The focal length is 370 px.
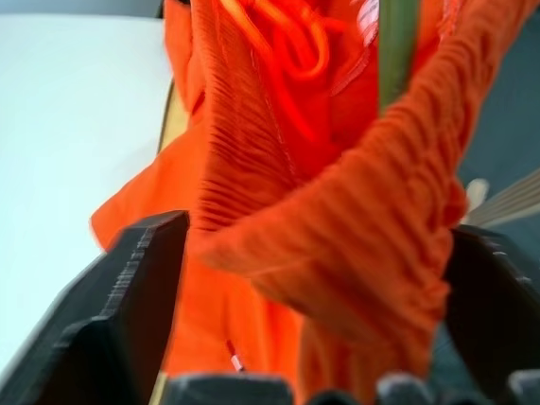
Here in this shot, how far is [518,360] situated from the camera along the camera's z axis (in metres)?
0.07

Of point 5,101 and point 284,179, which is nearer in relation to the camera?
point 284,179

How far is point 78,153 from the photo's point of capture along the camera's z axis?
376mm

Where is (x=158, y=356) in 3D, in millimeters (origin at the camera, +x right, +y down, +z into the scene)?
(-23, 32, 78)

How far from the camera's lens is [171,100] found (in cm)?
35.2

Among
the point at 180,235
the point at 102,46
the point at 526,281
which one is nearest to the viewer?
the point at 526,281

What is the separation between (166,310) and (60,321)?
25mm

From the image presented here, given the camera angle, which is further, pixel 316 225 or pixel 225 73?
pixel 225 73

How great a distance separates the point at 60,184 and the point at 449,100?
386 mm

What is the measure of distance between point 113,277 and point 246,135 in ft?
0.24

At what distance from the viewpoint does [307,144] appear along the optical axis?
0.15 m

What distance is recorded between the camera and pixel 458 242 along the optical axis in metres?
0.09

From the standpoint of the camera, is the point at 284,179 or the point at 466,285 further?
the point at 284,179

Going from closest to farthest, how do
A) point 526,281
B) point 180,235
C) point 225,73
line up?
1. point 526,281
2. point 180,235
3. point 225,73

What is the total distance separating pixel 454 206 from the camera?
8.5 cm

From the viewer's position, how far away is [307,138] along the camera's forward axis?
14.8cm

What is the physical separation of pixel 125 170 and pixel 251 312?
0.624 ft

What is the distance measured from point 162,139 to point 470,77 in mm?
301

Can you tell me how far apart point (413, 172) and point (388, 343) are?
3.7cm

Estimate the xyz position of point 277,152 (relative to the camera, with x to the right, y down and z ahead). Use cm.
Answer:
(0.3, -1.8, 13.4)

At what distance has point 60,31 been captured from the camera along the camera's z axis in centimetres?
42.2

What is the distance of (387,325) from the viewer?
77 millimetres

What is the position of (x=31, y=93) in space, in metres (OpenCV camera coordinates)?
(-0.268, -0.123, 0.418)
